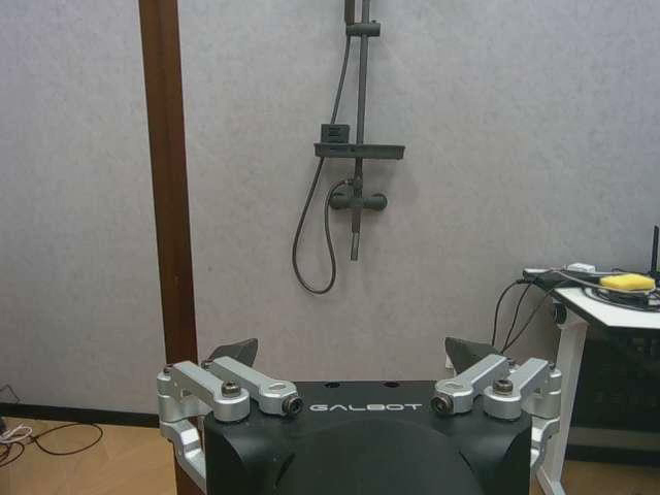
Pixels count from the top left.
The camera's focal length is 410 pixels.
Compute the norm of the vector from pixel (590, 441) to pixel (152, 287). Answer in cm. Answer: It comes to 177.1 centimeters.
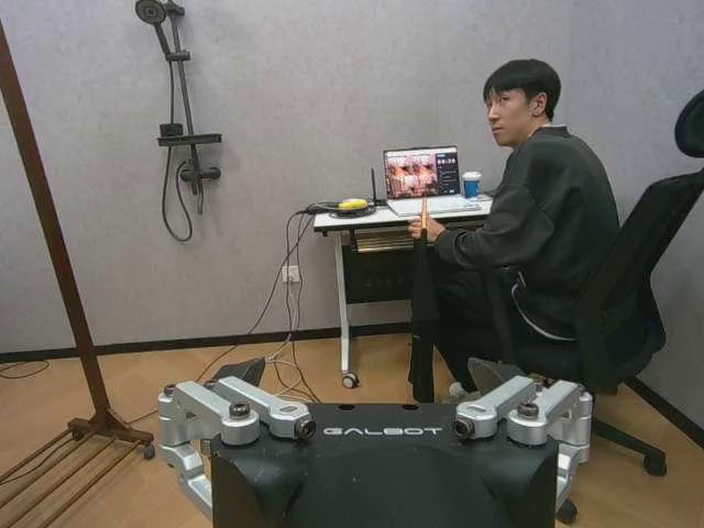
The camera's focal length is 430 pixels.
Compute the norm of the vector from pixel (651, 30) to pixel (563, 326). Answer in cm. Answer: It comes to 116.5 centimeters.
